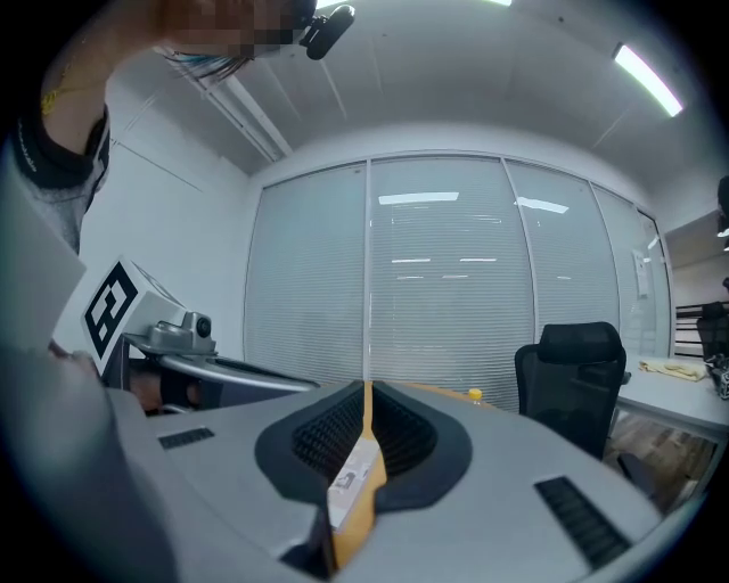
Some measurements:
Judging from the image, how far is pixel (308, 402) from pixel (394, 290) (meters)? 0.999 m.
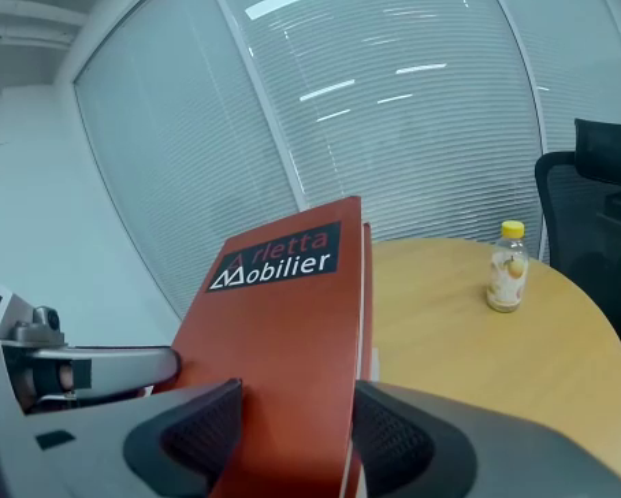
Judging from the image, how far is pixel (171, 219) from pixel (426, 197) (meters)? 1.166 m.
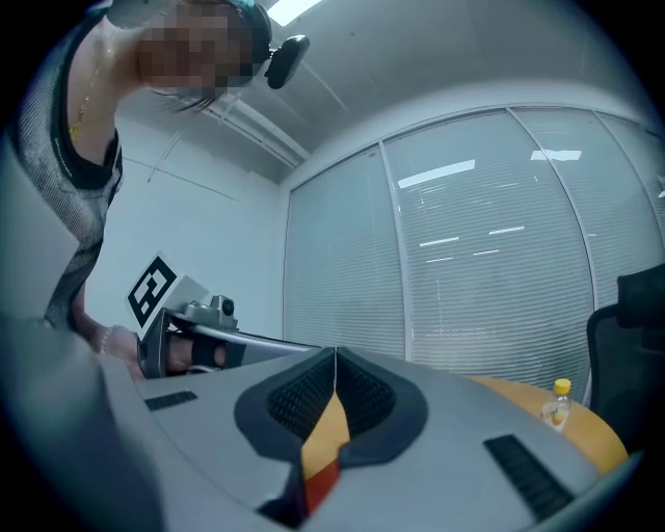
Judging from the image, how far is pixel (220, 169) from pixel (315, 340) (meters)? 1.765 m.
